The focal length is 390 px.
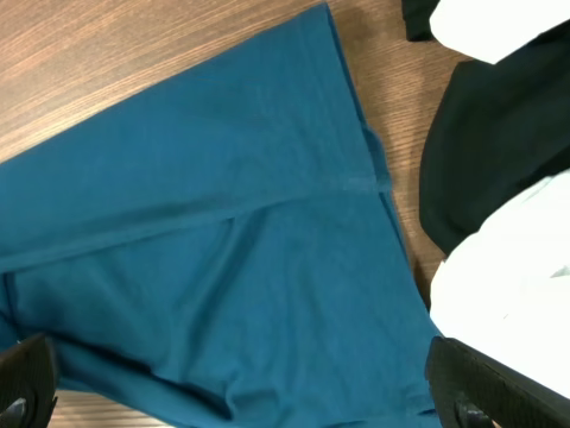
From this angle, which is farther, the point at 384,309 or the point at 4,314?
the point at 4,314

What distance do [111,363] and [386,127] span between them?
0.348 metres

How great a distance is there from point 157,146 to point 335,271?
19.1cm

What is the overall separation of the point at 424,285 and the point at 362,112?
0.457 feet

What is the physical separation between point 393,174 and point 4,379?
0.898 ft

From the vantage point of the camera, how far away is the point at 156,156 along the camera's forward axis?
1.125ft

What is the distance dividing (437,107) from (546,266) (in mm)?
126

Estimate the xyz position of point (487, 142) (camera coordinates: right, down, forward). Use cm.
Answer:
(12.5, -4.5, 24.9)

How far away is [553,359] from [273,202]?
20.5 centimetres

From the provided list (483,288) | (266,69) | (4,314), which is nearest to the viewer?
(483,288)

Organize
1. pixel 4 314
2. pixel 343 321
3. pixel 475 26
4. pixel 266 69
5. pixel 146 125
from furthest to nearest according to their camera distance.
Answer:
pixel 4 314 → pixel 146 125 → pixel 343 321 → pixel 266 69 → pixel 475 26

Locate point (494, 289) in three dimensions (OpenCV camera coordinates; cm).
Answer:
(13.0, 4.7, 25.1)

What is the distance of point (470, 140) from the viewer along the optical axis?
25.6cm

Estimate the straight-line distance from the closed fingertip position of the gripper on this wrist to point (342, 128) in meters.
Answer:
0.215

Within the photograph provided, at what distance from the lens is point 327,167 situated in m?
0.289

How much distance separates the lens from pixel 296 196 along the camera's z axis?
0.302m

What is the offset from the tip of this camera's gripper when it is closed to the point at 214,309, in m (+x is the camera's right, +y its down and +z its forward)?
(-0.057, 0.053, 0.256)

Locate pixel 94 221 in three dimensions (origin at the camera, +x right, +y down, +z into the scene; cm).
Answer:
(-18.9, 0.8, 36.7)

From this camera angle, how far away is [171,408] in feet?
1.193

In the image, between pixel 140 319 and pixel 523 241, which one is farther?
pixel 140 319

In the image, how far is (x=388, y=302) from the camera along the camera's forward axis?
1.009 ft

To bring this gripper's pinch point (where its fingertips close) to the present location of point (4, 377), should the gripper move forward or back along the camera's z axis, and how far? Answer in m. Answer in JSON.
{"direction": "back", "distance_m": 0.026}

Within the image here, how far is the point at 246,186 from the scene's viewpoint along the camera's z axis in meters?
0.314

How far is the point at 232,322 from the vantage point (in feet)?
1.136

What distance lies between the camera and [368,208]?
0.304 metres

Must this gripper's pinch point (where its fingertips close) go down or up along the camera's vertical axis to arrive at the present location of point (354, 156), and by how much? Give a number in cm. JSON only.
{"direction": "up", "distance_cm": 7.6}

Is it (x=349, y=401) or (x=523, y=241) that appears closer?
(x=523, y=241)
